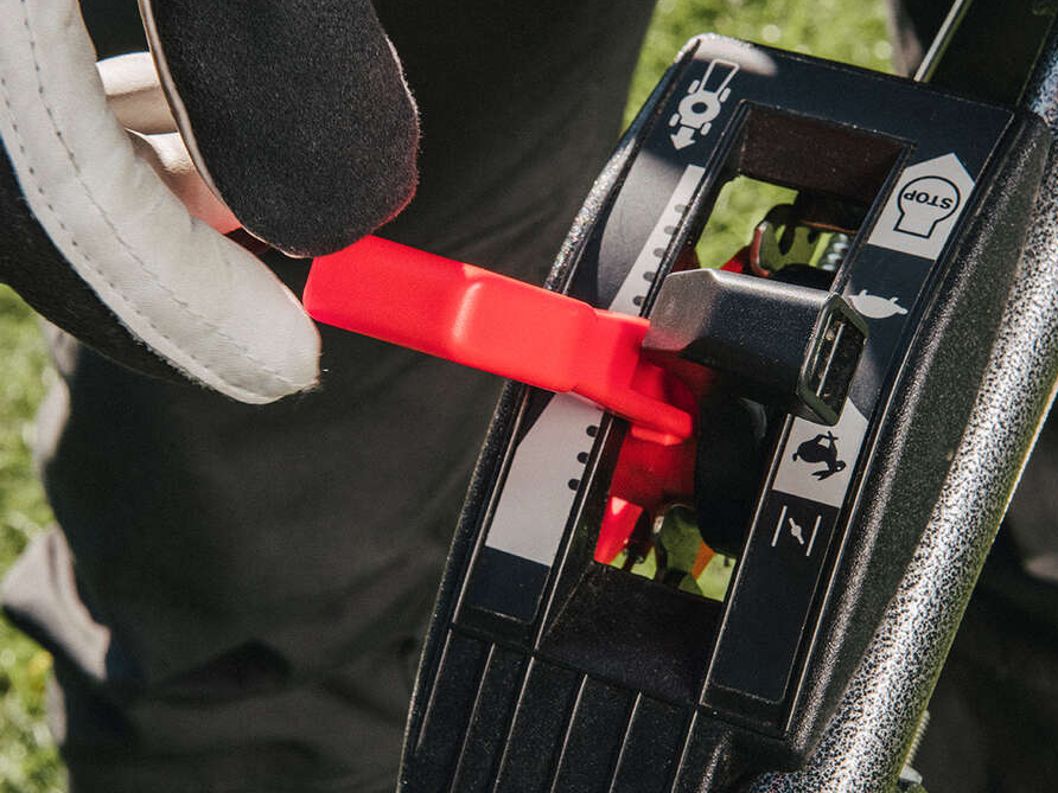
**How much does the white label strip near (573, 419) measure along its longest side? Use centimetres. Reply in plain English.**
7.5 centimetres or so.

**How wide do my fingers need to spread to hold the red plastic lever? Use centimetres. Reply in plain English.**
About 1.5 centimetres, judging by the image.

